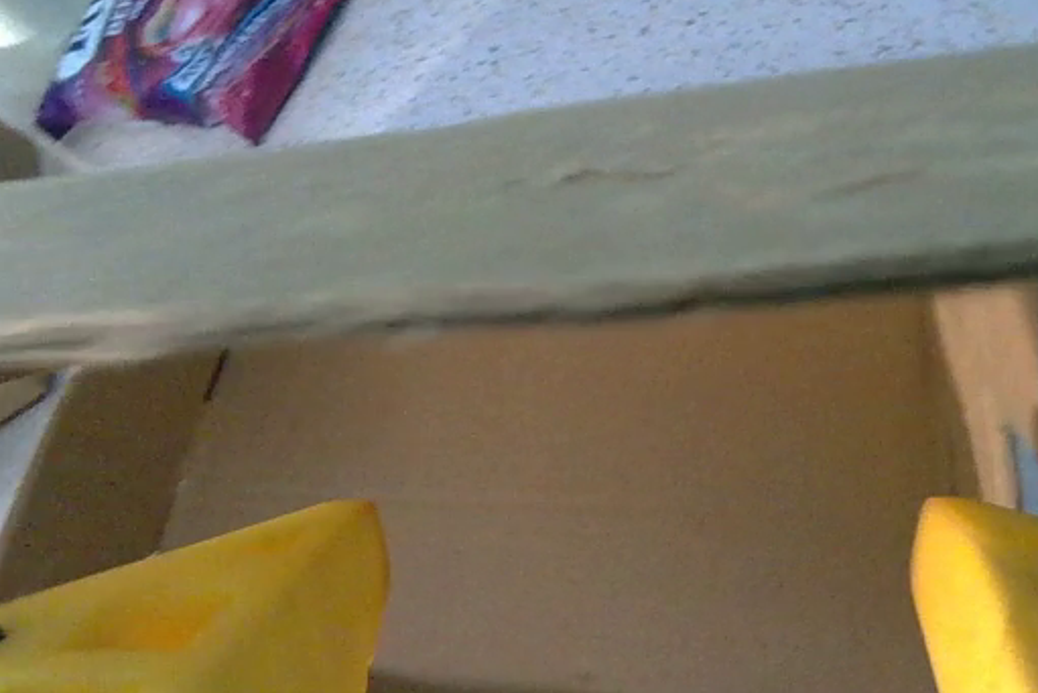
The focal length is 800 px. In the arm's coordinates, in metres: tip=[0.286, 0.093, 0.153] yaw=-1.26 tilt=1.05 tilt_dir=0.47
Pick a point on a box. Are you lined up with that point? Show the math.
Box: at (649, 360)
Going straight down, the gripper lands at: (798, 657)
Offset right in the picture ≈ -0.039 m
Offset up in the picture ≈ 0.089 m
Picture right, in the arm's axes = (cos(yaw), sin(yaw)) = (cos(-1.26), sin(-1.26)) = (0.306, -0.952)
Picture up, in the arm's axes = (-sin(yaw), cos(yaw)) = (0.952, 0.306)
Move = offset right * picture right + offset up * picture up = -0.039 * (0.306, -0.952) + 0.089 * (0.952, 0.306) = (0.073, 0.064) m
Goal = tip + move = (0.286, 0.093) + (0.073, 0.064) = (0.359, 0.157) m
Length of the move = sqrt(0.073^2 + 0.064^2) = 0.097 m
Lined up (within 0.02 m)? 0.097 >= 0.02, so no
